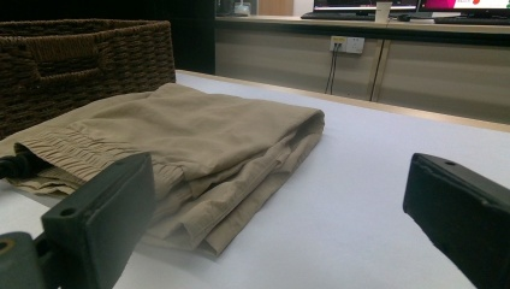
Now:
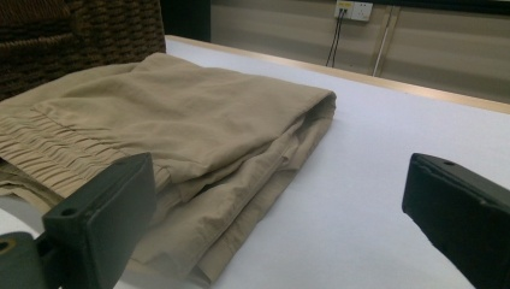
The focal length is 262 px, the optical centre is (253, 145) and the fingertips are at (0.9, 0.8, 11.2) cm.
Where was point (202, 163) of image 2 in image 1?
[209, 164]
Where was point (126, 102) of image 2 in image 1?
[144, 123]
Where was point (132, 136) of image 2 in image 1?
[151, 147]
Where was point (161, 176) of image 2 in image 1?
[176, 173]
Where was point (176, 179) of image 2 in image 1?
[188, 176]
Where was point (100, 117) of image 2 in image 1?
[123, 134]
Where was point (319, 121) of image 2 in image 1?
[309, 135]
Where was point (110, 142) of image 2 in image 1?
[133, 151]
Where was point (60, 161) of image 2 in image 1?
[95, 164]
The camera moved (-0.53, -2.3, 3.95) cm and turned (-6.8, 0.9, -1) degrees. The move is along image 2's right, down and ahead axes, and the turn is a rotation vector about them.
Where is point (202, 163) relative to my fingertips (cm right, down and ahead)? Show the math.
In image 1: (209, 164)
Lens distortion: small
Without the rotation = (209, 164) rotated by (6.8, -0.9, 1) degrees = (205, 132)
Parallax in y = 132 - 163 = -31 px
Pixels from centre = 132 - 145 = -13 px
Depth = (focal length × move down - pixels from centre × move ahead) / parallax = (262 × (-2.3) - (-13) × 3.95) / (-31) = (-602.6 - (-51.35)) / (-31) = -551.25 / (-31) = 17.8 cm
Right of the camera = (x - centre x) × depth / focal length = (202 - 253) × 17.8 / 262 = -3.5 cm
Down from the camera = (y - centre y) × depth / focal length = (163 - 145) × 17.8 / 262 = 1.2 cm
From the fingertips = (right, down, depth) - fingertips = (-3.5, 1.2, 17.8) - (0.9, 0.8, 11.2) = (-4.4, 0.4, 6.6) cm
If I closed now, would that point be between the fingertips? no
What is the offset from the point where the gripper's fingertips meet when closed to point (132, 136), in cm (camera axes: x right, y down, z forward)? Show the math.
In image 1: (151, 147)
Lens distortion: small
Without the rotation = (151, 147) rotated by (6.8, -0.9, 1) degrees = (146, 114)
Parallax in y = 114 - 136 = -22 px
Pixels from centre = 114 - 145 = -31 px
Depth = (focal length × move down - pixels from centre × move ahead) / parallax = (262 × (-2.3) - (-31) × 3.95) / (-22) = (-602.6 - (-122.45)) / (-22) = -480.15 / (-22) = 21.8 cm
Right of the camera = (x - centre x) × depth / focal length = (132 - 253) × 21.8 / 262 = -10.1 cm
Down from the camera = (y - centre y) × depth / focal length = (136 - 145) × 21.8 / 262 = -0.7 cm
From the fingertips = (right, down, depth) - fingertips = (-10.1, -0.7, 21.8) - (0.9, 0.8, 11.2) = (-11.0, -1.5, 10.6) cm
If I closed now, would that point be between the fingertips? no
